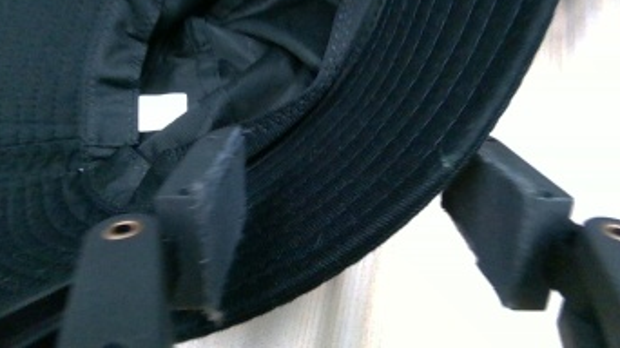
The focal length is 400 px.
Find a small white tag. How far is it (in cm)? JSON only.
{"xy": [162, 109], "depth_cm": 23.7}
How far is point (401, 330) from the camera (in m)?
0.168
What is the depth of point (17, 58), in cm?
21.3
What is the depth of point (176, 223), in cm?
6.9
